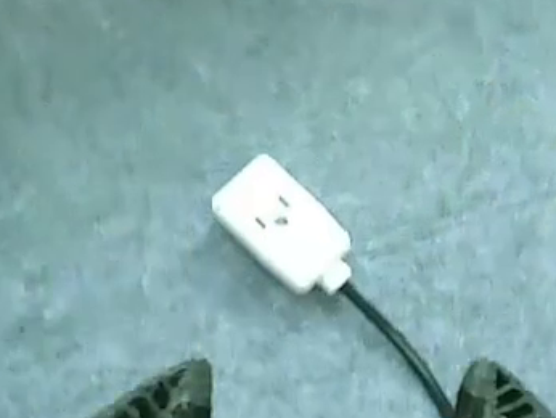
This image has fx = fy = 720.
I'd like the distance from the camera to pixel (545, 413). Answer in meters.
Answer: 0.105 meters
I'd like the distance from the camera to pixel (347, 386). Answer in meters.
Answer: 0.284 meters
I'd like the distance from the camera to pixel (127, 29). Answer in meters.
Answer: 0.342 meters
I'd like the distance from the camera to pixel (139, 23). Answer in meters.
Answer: 0.342 meters
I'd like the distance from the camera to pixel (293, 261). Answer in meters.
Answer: 0.275 meters
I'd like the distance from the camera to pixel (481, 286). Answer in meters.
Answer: 0.296 meters
